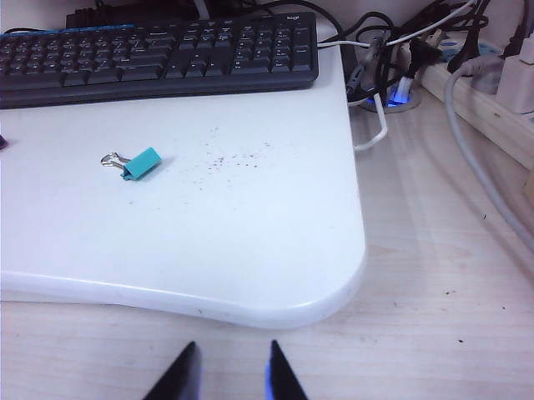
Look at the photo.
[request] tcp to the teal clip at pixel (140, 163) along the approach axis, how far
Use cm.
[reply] 17.6
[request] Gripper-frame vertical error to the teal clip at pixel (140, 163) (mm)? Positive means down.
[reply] 37
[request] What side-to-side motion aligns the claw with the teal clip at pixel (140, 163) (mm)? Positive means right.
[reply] -87
